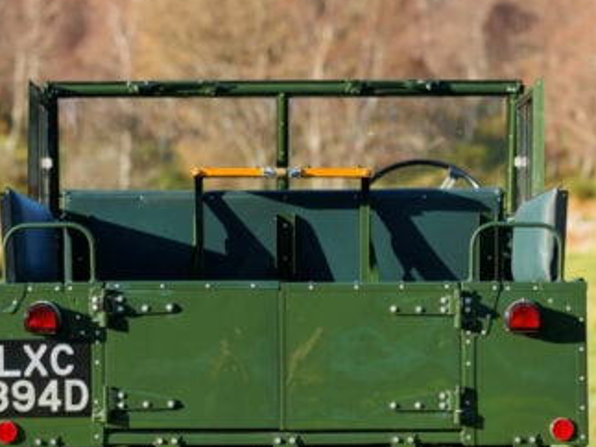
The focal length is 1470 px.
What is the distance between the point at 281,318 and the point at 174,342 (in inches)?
17.5

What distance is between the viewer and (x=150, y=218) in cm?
770

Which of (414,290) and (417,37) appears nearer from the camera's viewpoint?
(414,290)

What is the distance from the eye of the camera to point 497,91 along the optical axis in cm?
748

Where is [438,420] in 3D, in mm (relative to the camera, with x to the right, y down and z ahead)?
(567, 793, 5908)

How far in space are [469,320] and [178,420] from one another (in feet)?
4.08

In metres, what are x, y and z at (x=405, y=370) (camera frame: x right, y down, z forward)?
(0.43, 0.59, 5.91)

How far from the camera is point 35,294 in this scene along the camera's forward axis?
5.86m

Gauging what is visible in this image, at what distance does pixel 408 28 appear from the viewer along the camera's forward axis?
6201 centimetres

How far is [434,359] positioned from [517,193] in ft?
6.13

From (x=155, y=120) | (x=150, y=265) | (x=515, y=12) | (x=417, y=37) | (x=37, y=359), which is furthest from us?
(x=515, y=12)

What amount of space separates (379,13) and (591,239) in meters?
12.2

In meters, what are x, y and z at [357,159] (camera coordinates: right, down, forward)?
(0.44, -0.47, 10.97)

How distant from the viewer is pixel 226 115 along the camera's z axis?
2343cm

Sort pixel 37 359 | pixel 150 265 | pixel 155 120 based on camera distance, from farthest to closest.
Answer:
1. pixel 155 120
2. pixel 150 265
3. pixel 37 359

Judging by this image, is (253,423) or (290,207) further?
(290,207)

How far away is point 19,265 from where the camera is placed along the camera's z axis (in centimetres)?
639

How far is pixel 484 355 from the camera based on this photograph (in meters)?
5.91

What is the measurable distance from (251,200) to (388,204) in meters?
0.72

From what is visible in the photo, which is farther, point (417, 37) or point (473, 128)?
point (417, 37)

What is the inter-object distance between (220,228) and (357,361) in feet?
6.61

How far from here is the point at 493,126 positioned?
8.06 m

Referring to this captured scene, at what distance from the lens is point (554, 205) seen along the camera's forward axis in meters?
6.57
